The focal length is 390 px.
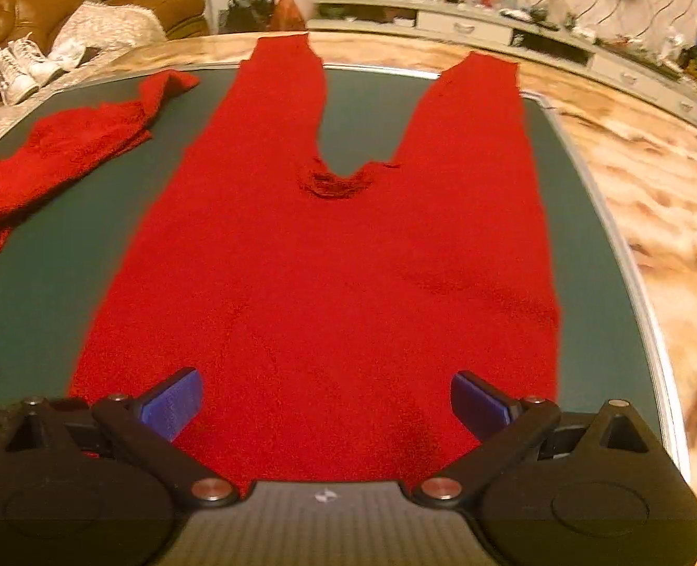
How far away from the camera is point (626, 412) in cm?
7.6

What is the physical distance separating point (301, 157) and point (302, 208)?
0.075 m

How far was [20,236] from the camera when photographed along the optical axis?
28.8 centimetres

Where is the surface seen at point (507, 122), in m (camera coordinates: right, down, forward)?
(0.191, -0.191, 0.404)

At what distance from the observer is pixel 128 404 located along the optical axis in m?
0.083

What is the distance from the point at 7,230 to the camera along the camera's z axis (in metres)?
0.286

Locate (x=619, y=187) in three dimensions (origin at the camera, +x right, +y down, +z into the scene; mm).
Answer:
(321, -114, 364)

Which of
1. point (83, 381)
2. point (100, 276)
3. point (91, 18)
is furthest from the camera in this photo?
point (91, 18)

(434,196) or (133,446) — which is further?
(434,196)

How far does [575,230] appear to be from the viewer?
0.299 metres

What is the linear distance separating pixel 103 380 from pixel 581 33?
82.97 inches

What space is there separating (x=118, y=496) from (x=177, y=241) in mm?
253

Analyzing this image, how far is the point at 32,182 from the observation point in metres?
0.301

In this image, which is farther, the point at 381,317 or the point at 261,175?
the point at 261,175

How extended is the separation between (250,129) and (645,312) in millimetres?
416

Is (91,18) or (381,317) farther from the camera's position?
(91,18)

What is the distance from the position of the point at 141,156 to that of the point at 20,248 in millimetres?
165

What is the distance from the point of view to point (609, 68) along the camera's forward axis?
4.387ft

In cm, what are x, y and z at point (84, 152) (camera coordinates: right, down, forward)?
(-29.2, -14.9, 33.9)

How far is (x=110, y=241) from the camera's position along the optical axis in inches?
11.00

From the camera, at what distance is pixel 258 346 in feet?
0.719

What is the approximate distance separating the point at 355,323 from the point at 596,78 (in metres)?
1.980

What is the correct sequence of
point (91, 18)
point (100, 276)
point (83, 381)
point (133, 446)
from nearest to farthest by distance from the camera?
point (133, 446) < point (83, 381) < point (100, 276) < point (91, 18)
